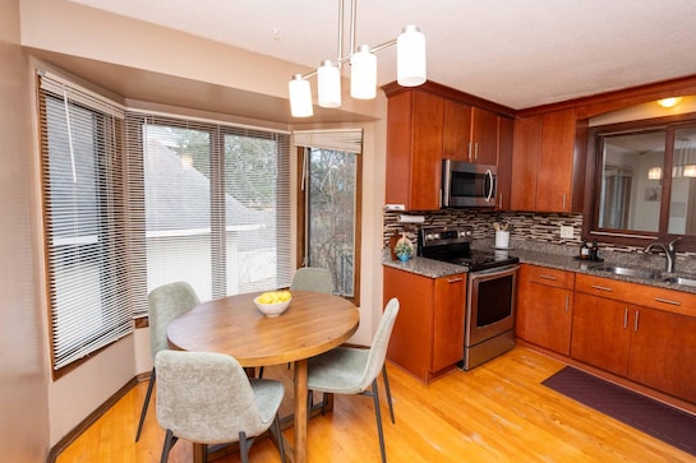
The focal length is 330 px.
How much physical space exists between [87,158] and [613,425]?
3.76 metres

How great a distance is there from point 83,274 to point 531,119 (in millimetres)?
3939

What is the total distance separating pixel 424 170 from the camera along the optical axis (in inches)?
108

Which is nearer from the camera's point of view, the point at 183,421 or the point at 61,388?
the point at 183,421

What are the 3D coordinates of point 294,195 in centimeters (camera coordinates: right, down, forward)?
(-49, -34, 317)

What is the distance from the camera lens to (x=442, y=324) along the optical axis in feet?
8.38

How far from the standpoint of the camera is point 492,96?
2.90 metres

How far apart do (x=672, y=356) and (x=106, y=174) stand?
4085mm

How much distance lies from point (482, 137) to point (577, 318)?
1.81 meters

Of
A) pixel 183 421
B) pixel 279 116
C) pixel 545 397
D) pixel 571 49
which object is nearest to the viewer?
pixel 183 421

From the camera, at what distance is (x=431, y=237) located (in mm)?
3142

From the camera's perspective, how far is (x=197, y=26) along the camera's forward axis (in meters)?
1.91

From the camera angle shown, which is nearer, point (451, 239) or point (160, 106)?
point (160, 106)

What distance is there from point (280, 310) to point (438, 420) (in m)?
1.27

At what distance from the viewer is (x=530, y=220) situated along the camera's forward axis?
3.57m

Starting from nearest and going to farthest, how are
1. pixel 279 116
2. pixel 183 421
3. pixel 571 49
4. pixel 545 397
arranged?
pixel 183 421
pixel 571 49
pixel 545 397
pixel 279 116

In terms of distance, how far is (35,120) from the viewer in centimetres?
183

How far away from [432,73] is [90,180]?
2.42 meters

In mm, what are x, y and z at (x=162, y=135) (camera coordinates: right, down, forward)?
(-1378, -726, 2583)

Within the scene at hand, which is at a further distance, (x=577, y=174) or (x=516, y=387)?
(x=577, y=174)

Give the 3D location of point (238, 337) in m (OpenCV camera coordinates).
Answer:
(-0.52, 0.51, 1.66)

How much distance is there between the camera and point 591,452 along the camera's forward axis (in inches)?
74.0

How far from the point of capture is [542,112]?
10.3 ft
